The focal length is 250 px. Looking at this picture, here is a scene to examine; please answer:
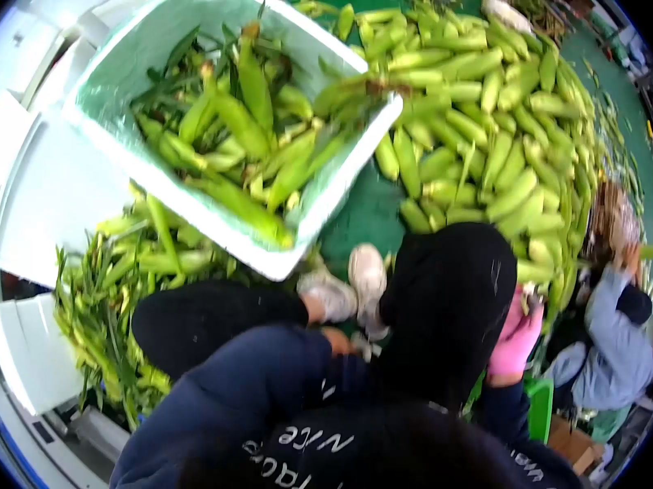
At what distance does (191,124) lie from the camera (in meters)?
0.441

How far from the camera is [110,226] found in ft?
1.578

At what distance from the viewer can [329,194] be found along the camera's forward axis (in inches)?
17.21

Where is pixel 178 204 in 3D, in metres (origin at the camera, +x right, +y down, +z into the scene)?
(-0.235, -0.064, 0.347)

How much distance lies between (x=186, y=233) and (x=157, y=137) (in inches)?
10.37

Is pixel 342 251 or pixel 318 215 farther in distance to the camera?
pixel 342 251

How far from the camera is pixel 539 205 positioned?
0.479 meters

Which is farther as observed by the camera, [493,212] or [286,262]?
[493,212]

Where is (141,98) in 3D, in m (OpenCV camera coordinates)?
(-0.441, -0.352, 0.402)

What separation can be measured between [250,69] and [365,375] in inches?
22.09

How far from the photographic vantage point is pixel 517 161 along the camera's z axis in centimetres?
50.2

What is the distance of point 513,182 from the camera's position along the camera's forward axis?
506mm

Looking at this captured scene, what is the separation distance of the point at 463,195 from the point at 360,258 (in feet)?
1.117

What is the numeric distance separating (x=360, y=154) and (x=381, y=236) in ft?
1.090

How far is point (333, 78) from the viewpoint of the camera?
40.1 centimetres

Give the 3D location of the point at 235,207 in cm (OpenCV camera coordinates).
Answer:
(-17.1, -7.0, 45.0)

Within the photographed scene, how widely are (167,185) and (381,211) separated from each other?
564 mm

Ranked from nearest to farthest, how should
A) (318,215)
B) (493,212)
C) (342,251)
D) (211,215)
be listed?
(211,215), (318,215), (493,212), (342,251)

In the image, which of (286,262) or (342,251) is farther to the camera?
(342,251)

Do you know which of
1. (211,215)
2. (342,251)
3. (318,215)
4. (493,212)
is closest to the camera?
(211,215)

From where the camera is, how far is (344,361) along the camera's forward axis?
400 mm

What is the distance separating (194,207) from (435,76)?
72.4cm

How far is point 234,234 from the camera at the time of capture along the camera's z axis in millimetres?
387
